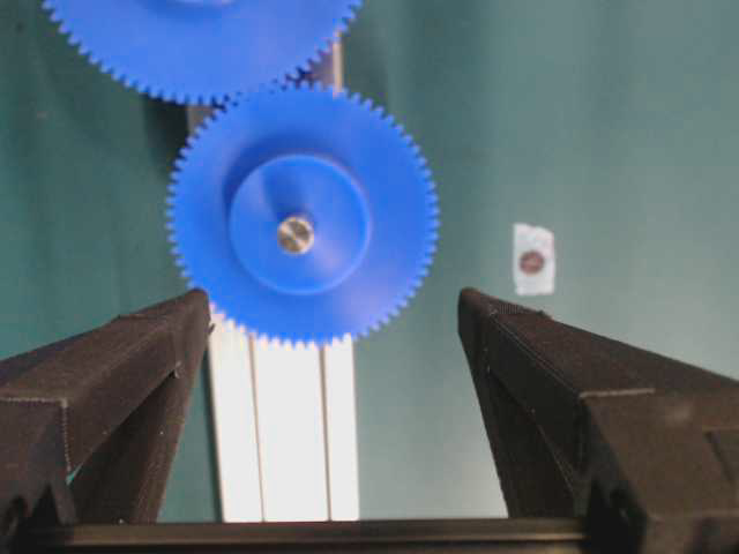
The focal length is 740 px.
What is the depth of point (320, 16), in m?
0.258
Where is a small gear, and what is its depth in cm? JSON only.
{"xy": [304, 222], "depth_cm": 24.7}
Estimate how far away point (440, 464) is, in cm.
35.5
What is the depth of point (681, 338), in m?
0.338
